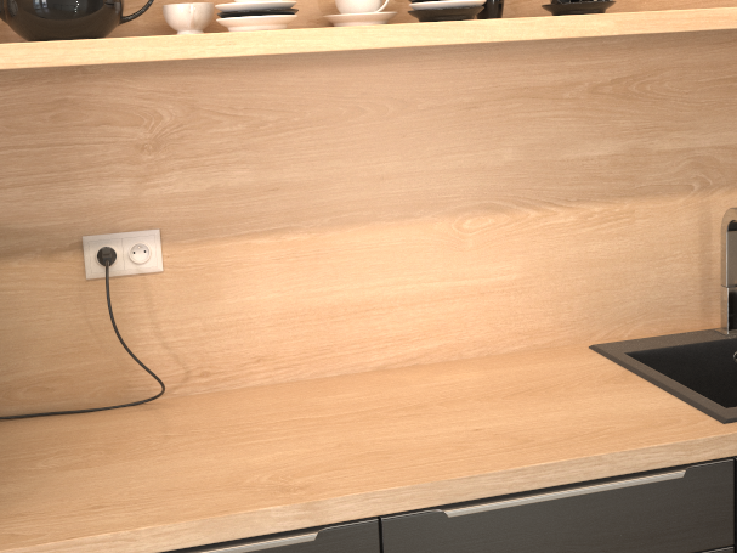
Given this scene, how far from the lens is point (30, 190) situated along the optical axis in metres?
2.02

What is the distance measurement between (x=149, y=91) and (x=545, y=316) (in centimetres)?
96

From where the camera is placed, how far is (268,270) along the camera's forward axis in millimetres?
2165

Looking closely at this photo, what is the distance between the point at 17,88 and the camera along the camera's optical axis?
1.97 meters

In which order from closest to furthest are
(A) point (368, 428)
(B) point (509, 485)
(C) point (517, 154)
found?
(B) point (509, 485) → (A) point (368, 428) → (C) point (517, 154)

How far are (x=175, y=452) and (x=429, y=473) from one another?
452 mm

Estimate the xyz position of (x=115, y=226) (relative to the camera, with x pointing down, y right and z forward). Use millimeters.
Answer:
(-96, -486, 2071)

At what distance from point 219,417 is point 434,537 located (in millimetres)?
522

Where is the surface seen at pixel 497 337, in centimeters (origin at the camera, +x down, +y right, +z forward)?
(13, 28, 232)

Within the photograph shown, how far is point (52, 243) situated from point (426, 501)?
88 centimetres

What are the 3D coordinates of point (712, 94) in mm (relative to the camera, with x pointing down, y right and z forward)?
(-400, 755, 2345)

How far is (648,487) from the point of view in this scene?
1791 millimetres

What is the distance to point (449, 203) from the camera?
7.34 ft

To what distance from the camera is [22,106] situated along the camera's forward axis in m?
1.98

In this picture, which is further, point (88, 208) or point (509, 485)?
point (88, 208)

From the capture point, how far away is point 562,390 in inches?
81.6

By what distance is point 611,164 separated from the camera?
2316 mm

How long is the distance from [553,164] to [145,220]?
2.82 ft

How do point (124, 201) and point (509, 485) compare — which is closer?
point (509, 485)

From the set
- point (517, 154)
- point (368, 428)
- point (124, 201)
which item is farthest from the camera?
point (517, 154)

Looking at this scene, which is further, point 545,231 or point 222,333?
point 545,231

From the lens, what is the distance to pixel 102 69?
6.58 ft

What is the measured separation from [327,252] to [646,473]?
77 centimetres
